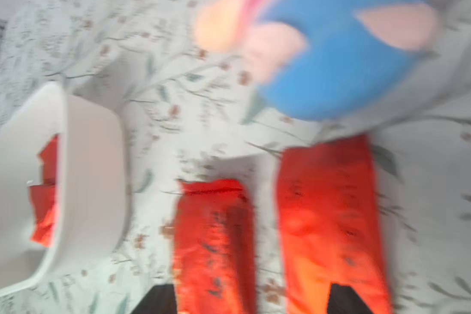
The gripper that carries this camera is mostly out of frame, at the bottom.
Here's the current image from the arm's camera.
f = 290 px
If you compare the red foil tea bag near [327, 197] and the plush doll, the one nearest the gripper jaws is the red foil tea bag.
